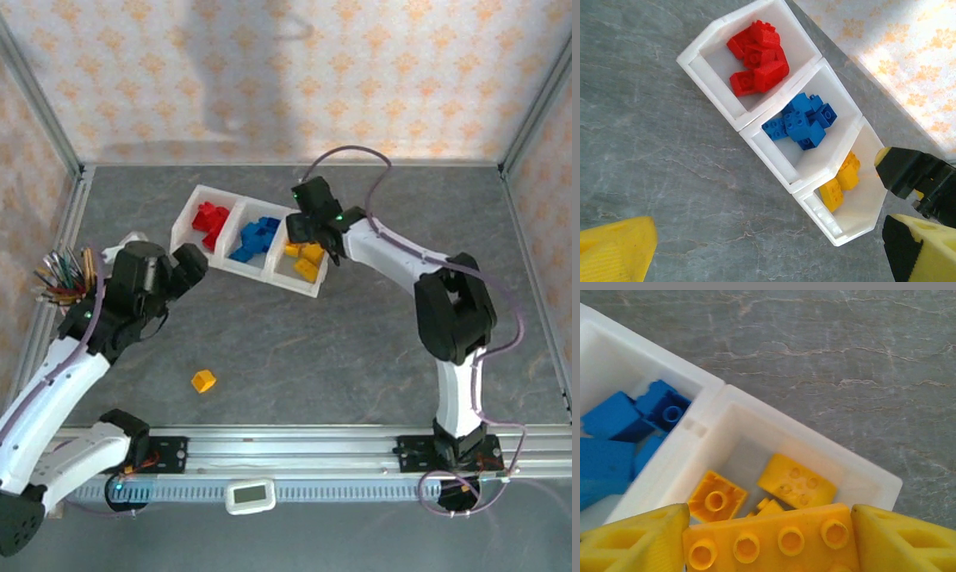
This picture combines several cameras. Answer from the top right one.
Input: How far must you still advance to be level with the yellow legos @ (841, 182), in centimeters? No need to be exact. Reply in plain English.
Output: Counting only the direction the gripper points, the yellow legos @ (841, 182) is ahead of the jaw tips by 27 cm.
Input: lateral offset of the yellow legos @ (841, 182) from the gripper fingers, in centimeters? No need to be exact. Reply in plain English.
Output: The horizontal offset in the image from the tool tip to the yellow legos @ (841, 182) is 13 cm to the right.
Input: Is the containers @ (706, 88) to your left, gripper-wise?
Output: yep
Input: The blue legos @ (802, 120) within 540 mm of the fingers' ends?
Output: yep
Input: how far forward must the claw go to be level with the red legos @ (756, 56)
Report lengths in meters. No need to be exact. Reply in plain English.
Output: The forward distance from the fingertips along the gripper's axis to the red legos @ (756, 56) is 0.29 m.
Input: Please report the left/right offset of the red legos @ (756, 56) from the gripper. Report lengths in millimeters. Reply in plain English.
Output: For the fingers to line up with the red legos @ (756, 56), the hand should shift 18 mm to the left.
